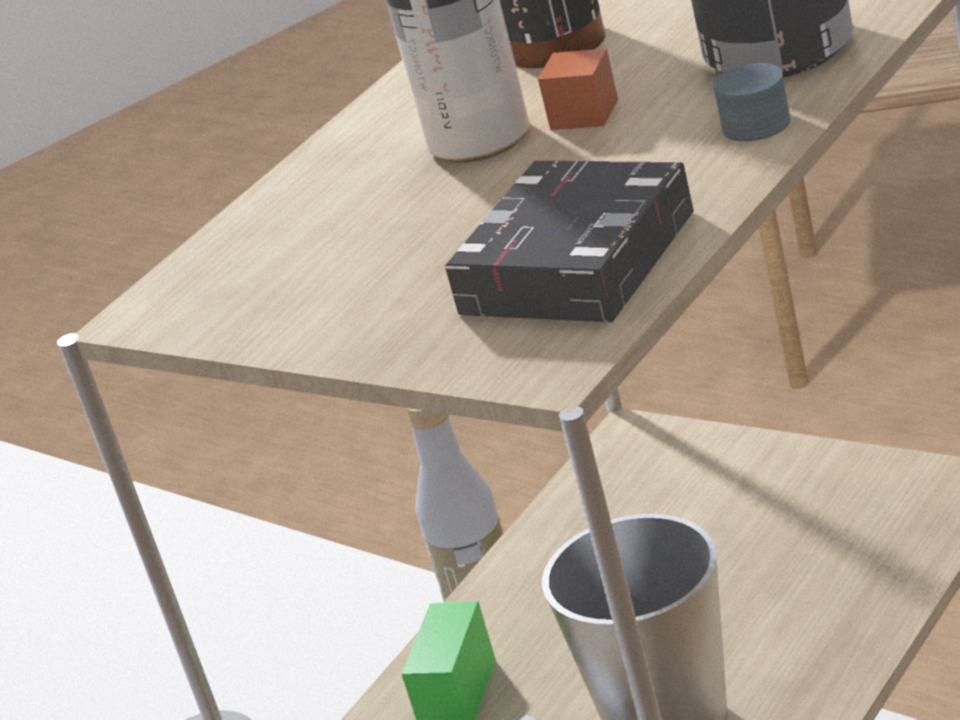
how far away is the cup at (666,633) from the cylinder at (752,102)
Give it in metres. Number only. 0.26
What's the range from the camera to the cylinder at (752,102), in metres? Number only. 1.10
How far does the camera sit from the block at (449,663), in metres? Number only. 1.26
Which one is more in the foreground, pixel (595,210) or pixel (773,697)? pixel (595,210)
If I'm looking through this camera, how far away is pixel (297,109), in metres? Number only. 4.73
